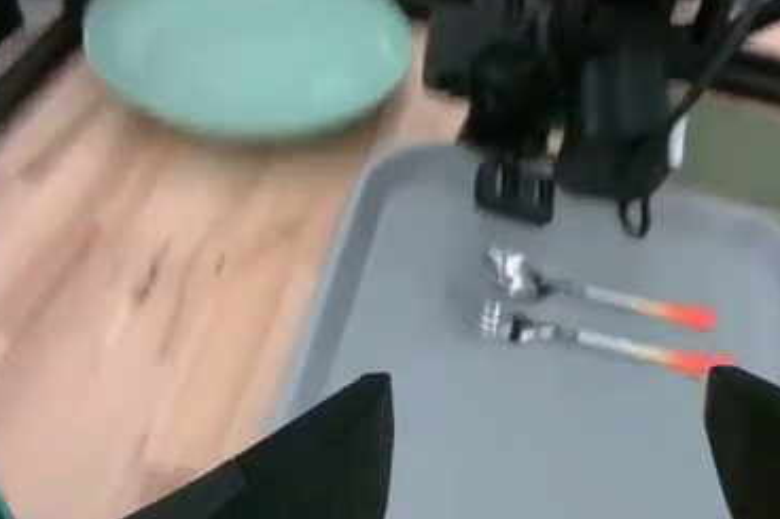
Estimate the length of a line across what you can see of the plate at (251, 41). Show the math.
Actual size ≈ 25.1 cm
Opposite edges: (85, 41), (410, 41)
Size in pixels = 410 - 85 = 325 px
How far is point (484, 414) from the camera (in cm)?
41.2
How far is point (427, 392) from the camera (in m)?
0.414
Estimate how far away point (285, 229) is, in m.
0.475
